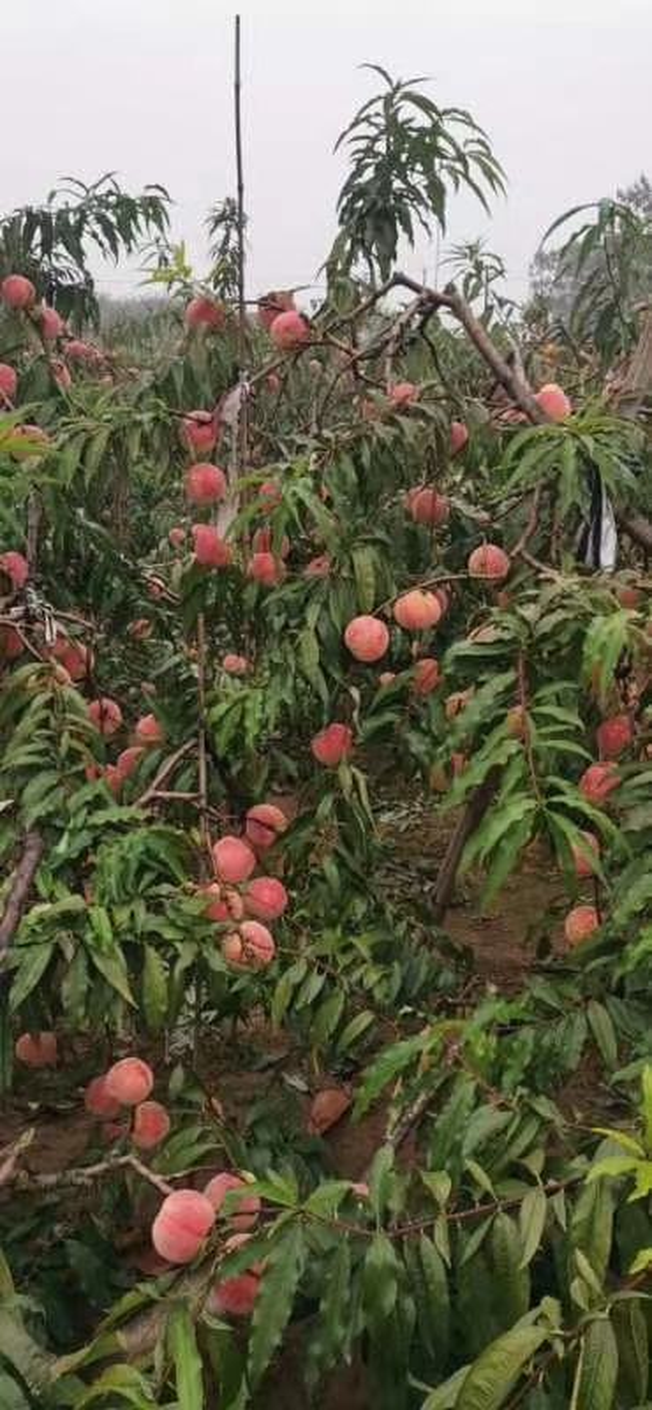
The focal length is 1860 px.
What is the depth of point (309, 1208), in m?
3.097
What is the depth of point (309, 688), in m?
3.995
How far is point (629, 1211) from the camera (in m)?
3.000
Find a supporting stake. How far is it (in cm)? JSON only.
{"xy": [240, 261], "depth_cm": 406.0}
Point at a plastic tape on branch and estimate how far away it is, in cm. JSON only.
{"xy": [600, 529], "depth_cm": 412.9}
